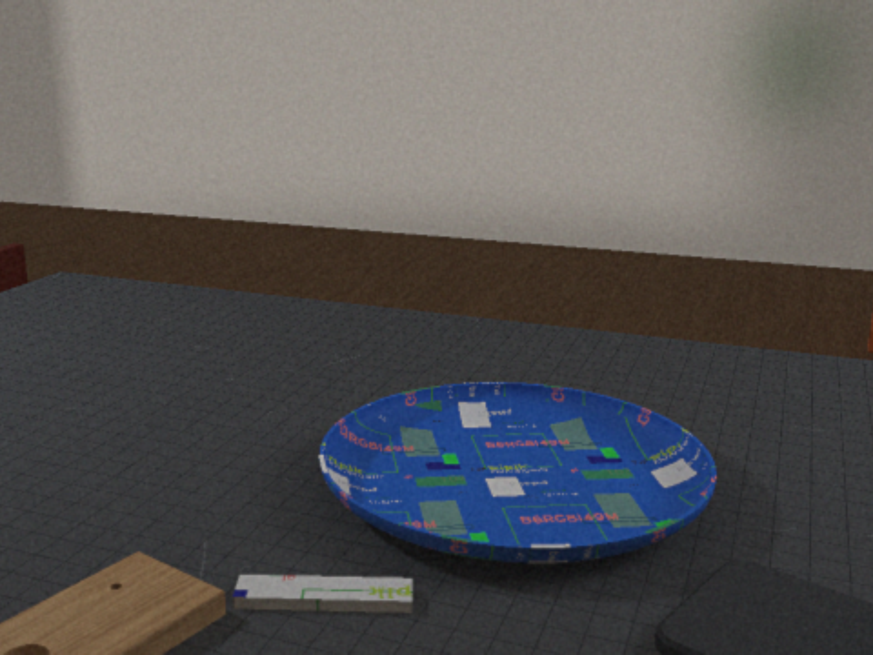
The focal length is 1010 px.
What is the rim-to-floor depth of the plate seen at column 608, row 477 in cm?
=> 1.7 centimetres
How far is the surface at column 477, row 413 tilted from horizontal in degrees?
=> 23°
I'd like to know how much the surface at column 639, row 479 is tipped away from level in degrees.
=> 0°
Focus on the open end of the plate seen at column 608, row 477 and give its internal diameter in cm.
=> 18.9 centimetres
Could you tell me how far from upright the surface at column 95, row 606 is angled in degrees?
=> 90°
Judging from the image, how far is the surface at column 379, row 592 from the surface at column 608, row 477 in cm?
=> 16.1 centimetres
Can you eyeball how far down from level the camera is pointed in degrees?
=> 17°
